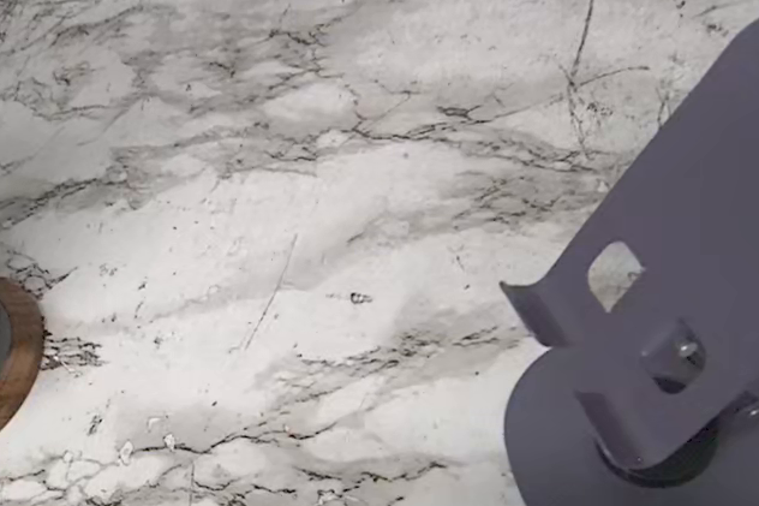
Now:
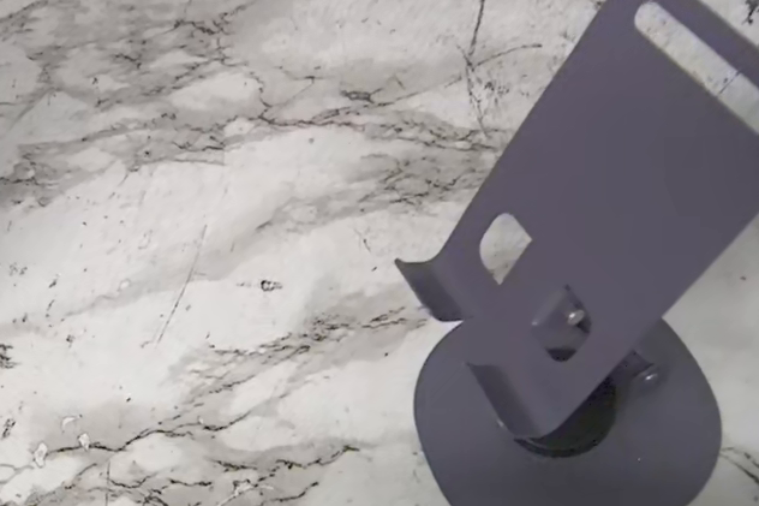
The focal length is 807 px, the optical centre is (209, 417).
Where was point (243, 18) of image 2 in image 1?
[339, 30]
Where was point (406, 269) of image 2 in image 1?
[510, 292]
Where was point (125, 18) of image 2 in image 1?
[220, 26]
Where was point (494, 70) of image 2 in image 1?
[597, 91]
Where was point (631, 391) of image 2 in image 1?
[733, 425]
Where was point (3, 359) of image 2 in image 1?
[91, 357]
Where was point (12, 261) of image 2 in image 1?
[103, 262]
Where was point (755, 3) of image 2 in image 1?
out of view
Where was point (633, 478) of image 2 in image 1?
out of view
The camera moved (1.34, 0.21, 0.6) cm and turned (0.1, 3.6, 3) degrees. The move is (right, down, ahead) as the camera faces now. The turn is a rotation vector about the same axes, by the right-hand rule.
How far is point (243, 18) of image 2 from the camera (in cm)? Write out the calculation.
In image 1: (339, 30)
Lens distortion: small, but non-square pixels can throw off triangulation
Estimated depth ≈ 40.6 cm
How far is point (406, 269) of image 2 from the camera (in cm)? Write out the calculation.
In image 1: (510, 292)
Lens distortion: small, but non-square pixels can throw off triangulation
Estimated depth ≈ 22.3 cm
